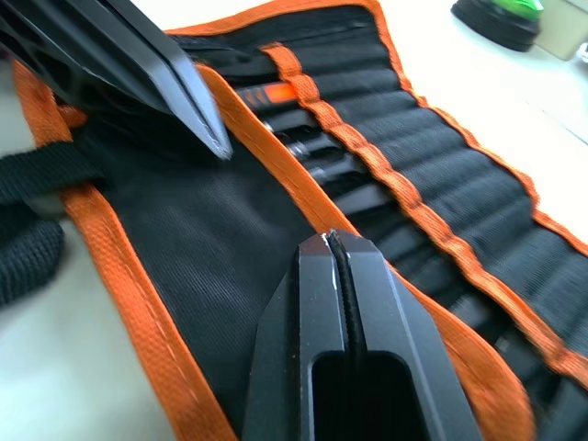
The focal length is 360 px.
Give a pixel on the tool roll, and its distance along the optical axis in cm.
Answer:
(514,231), 13.2 cm

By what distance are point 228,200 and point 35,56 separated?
6.3cm

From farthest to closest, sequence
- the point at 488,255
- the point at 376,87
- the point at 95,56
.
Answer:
1. the point at 376,87
2. the point at 488,255
3. the point at 95,56

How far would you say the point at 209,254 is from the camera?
9.9 cm

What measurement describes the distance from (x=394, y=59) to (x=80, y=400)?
0.183 m

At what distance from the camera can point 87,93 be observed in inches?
3.86

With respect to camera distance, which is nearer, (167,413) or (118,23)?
(167,413)

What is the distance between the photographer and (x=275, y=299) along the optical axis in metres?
0.076

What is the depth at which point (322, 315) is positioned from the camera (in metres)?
0.063

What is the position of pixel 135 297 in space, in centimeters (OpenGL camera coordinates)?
(-3.8, -1.9, -8.6)

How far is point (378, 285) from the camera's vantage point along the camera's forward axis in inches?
2.73

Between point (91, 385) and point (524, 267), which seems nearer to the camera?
point (91, 385)

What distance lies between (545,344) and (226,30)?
0.161m

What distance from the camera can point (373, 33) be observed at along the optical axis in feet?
0.594

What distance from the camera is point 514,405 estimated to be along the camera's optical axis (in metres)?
0.081

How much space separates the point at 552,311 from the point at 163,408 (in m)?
0.111

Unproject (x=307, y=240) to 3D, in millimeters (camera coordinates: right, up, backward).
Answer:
(4, -6, -99)

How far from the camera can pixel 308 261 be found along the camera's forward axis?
0.082 meters
